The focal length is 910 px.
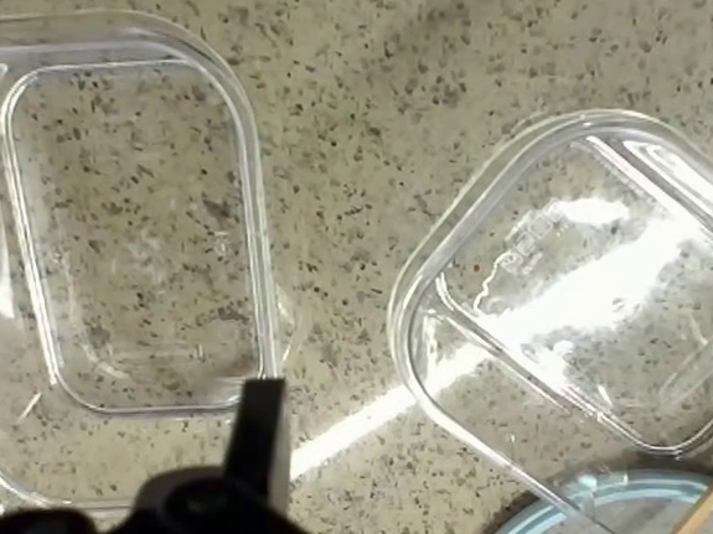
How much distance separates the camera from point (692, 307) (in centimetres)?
39.6

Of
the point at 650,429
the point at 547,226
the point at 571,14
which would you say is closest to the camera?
the point at 571,14

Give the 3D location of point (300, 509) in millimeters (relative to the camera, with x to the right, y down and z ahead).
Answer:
(-27, 117, 431)

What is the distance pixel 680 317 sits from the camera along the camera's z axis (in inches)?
15.65

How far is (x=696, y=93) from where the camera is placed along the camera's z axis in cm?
37.0

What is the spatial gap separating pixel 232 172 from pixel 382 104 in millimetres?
69

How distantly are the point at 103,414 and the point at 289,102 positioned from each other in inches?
6.63

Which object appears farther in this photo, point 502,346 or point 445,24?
point 502,346

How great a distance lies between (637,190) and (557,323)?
0.219 ft

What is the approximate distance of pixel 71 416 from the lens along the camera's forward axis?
16.56 inches

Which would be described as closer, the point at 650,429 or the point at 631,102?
the point at 631,102

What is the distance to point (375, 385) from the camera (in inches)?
16.22

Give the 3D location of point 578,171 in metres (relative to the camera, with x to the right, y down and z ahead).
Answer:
(0.092, -0.040, 0.380)

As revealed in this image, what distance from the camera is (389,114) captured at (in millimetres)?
376

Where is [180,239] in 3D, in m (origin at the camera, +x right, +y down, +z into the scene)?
(-0.076, -0.011, 0.395)

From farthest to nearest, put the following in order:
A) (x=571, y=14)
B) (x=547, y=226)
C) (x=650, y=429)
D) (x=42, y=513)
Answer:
(x=650, y=429) → (x=547, y=226) → (x=571, y=14) → (x=42, y=513)

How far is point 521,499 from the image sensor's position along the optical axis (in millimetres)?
427

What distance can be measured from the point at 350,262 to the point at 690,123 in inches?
5.95

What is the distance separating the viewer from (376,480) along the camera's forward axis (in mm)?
426

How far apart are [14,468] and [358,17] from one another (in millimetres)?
261

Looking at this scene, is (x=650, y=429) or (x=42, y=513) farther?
(x=650, y=429)

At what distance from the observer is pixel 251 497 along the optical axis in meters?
0.115

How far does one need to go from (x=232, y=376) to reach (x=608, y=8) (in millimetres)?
222
